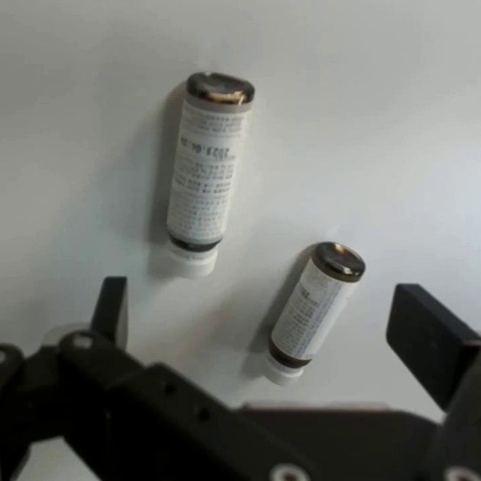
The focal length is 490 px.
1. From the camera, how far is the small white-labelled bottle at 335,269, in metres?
In camera coordinates, the small white-labelled bottle at 335,269 has a depth of 0.220 metres.
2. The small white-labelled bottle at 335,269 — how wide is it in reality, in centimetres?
The real width of the small white-labelled bottle at 335,269 is roughly 2.4 centimetres.
